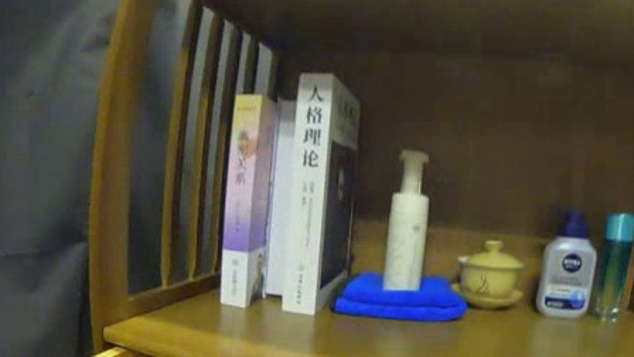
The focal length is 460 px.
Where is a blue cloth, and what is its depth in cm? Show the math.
Pixel: (432, 303)
Endpoints: (342, 293), (465, 301)
Size in pixels = sqrt((465 - 342)^2 + (301 - 293)^2) = 123 px
Actual size ≈ 12.5 cm
Depth = focal length * actual size / size in pixels = 460 * 12.5 / 123 = 46.7 cm
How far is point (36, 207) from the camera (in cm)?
75.2
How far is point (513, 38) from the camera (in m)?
0.48
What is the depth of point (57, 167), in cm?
77.9
